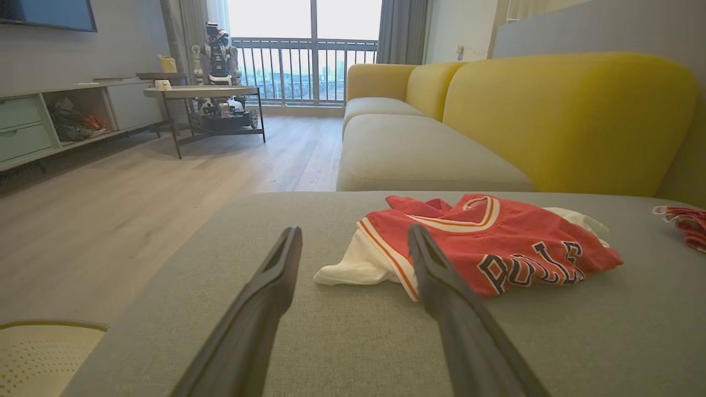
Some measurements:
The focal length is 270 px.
how far is it point 396,80 to point 77,43
(in m) Tell me briefly. I get 2.69 meters.
how far is it point 150,171 to point 338,66
(in m) Tell me briefly. I get 2.89 meters.
how far is it point 549,154 to point 586,169
(in m) Tell me briefly. I get 0.10 meters.
Who's closer to the camera, point 396,80 or point 143,382? Tell me briefly. Point 143,382, I think.
Is point 338,66 located more distant from the camera compared to point 77,43? yes
